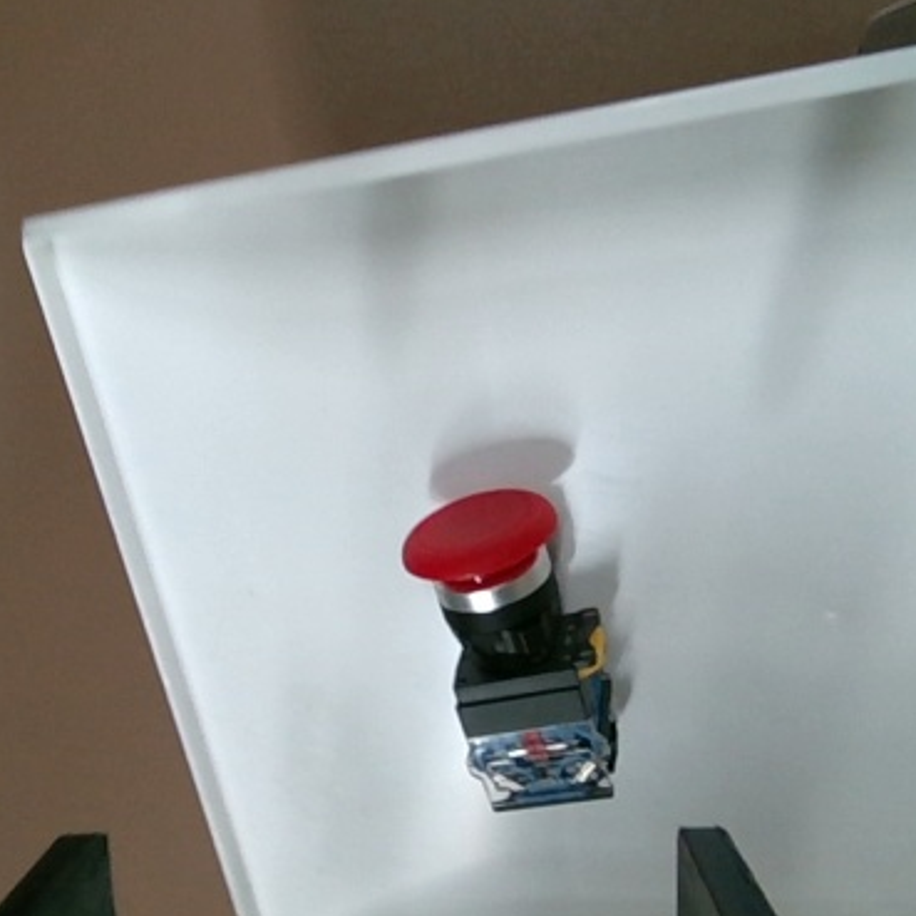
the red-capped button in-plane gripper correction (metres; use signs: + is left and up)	(-0.02, +0.04)
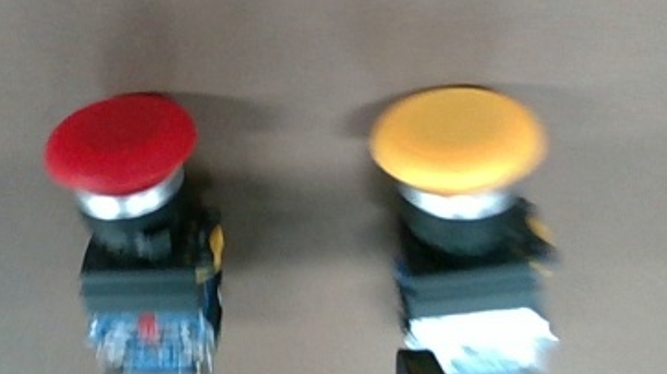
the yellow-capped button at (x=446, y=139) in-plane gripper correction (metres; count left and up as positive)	(-0.06, +0.05)
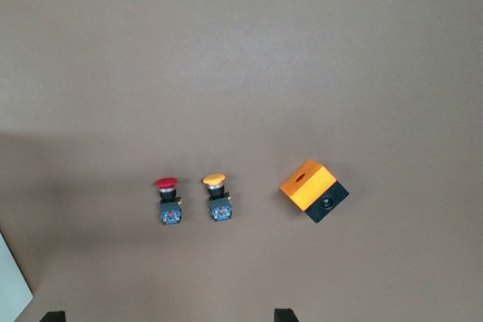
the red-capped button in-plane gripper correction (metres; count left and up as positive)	(+0.03, +0.02)
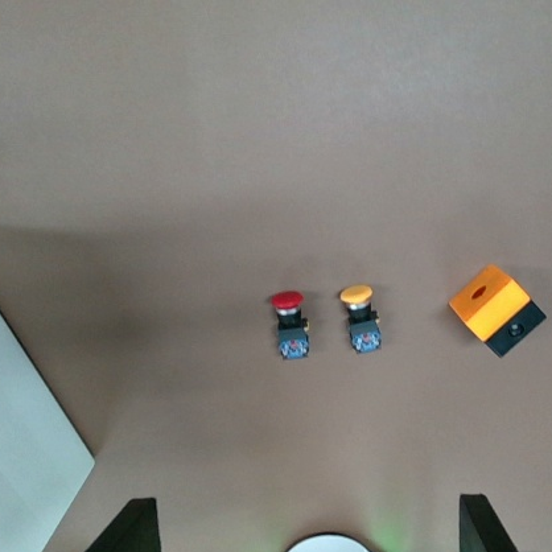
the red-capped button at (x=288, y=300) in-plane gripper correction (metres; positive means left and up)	(+0.05, +0.03)
